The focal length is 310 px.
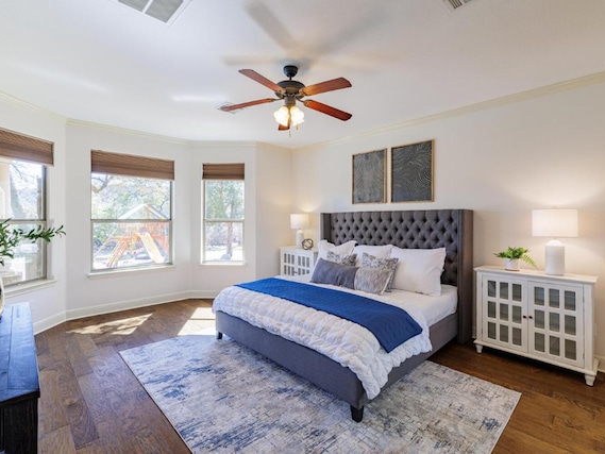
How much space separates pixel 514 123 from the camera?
3.27m

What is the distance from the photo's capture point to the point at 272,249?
5.47 metres

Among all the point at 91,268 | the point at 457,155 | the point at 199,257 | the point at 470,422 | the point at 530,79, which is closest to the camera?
the point at 470,422

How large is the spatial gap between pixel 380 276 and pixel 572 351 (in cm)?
174

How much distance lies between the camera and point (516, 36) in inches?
86.3

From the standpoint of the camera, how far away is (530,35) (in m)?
2.18

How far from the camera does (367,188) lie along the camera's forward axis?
4616 mm

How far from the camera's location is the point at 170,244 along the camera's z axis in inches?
204

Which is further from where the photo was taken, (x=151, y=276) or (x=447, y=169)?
(x=151, y=276)

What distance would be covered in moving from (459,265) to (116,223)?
4791 millimetres

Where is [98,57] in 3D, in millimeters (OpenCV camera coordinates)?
(-1663, -1378, 2509)

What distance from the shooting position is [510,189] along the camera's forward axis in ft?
10.9

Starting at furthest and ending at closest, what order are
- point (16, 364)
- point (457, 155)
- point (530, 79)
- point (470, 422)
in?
point (457, 155), point (530, 79), point (470, 422), point (16, 364)

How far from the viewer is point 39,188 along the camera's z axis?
3941 mm

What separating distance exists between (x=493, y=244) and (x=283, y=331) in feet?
8.41

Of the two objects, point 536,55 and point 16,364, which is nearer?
point 16,364

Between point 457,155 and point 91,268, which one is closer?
point 457,155

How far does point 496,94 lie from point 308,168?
9.90 feet

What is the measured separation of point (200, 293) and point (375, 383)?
393cm

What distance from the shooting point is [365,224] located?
449 cm

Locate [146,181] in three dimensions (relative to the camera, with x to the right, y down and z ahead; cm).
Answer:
(-251, -73, 494)

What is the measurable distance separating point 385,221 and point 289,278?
60.3 inches

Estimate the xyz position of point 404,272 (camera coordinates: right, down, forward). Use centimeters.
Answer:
(113, 51, 339)
